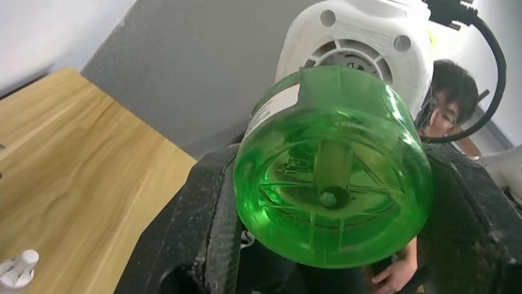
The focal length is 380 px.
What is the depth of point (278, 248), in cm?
8.8
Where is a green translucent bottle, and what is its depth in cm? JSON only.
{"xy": [332, 175], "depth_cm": 8.1}
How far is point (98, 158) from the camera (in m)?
0.474
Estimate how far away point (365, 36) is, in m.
0.135
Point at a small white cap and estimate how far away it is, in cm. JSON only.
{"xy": [16, 271], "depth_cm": 28.2}
